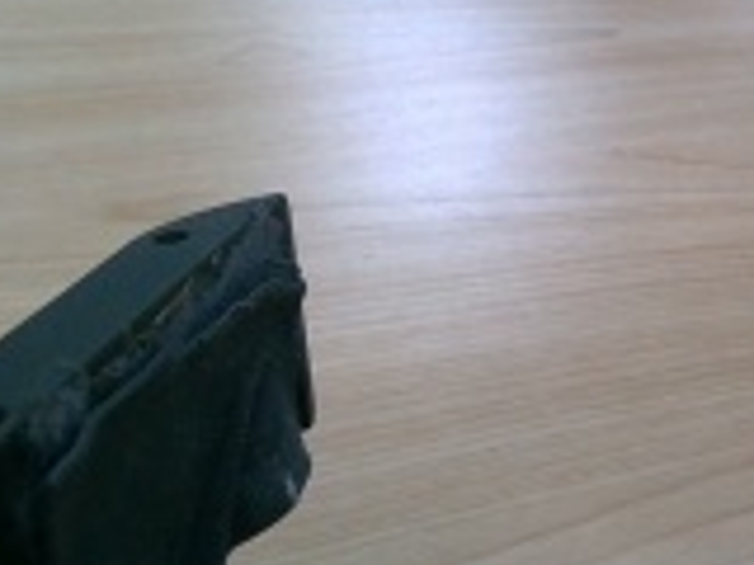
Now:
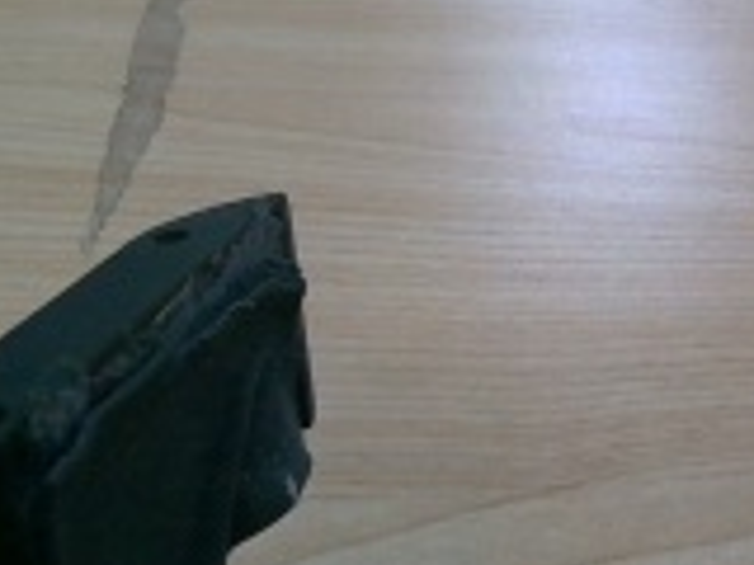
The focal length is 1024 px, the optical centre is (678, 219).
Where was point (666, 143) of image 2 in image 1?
hidden
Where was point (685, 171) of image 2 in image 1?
hidden
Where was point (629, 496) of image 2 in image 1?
out of view
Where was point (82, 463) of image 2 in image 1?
on the gripper
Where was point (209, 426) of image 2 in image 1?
on the gripper
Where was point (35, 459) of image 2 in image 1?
on the gripper
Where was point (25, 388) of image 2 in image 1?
on the gripper
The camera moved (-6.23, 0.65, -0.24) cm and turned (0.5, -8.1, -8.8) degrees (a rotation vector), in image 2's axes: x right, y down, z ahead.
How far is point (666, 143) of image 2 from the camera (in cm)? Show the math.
In image 1: hidden, so can't triangulate
Depth ≈ 23.1 cm
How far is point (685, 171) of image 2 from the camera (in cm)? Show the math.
In image 1: hidden, so can't triangulate
Depth ≈ 22.6 cm
